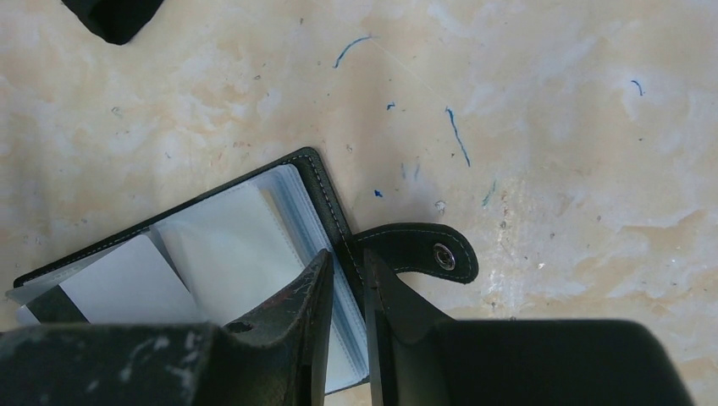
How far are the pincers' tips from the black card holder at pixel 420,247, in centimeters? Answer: It's 2.9 cm.
